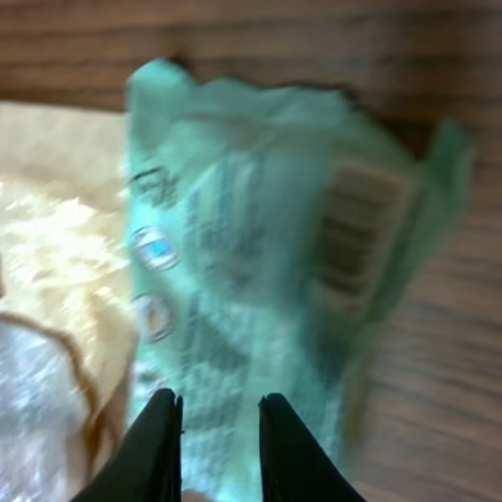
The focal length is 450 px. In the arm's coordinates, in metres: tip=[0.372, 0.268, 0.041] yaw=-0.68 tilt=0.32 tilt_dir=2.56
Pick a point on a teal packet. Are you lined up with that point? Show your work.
Teal packet: pixel (290, 214)
Where the gripper would land: (254, 362)
Error right in the image ≈ 0.005 m
Error up in the image ≈ 0.038 m
Image right, in the arm's axes = (cos(yaw), sin(yaw)) = (cos(-0.68), sin(-0.68)) = (0.778, -0.629)
Image up, in the arm's axes = (-sin(yaw), cos(yaw)) = (0.629, 0.778)
Move = error right × image right + error up × image up = 0.005 × (0.778, -0.629) + 0.038 × (0.629, 0.778) = (0.028, 0.026) m
New position = tip + move = (0.372, 0.268) + (0.028, 0.026) = (0.400, 0.294) m
Distance to move = √(0.028² + 0.026²) = 0.038 m
Lined up (within 0.02 m)? 0.038 ≥ 0.02, so no
